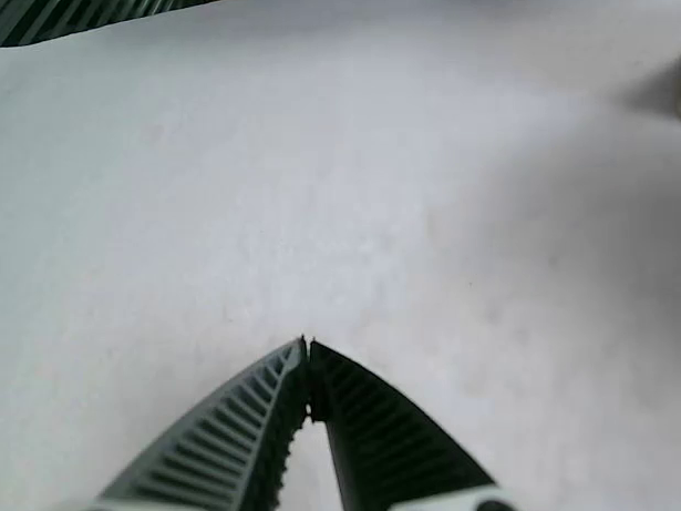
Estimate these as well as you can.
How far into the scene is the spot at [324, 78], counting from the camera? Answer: around 328 millimeters
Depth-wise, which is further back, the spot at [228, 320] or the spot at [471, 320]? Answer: the spot at [228, 320]
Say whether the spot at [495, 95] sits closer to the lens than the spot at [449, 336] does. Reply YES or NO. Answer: NO
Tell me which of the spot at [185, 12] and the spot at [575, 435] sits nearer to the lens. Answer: the spot at [575, 435]
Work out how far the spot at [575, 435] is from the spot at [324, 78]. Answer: around 252 millimeters
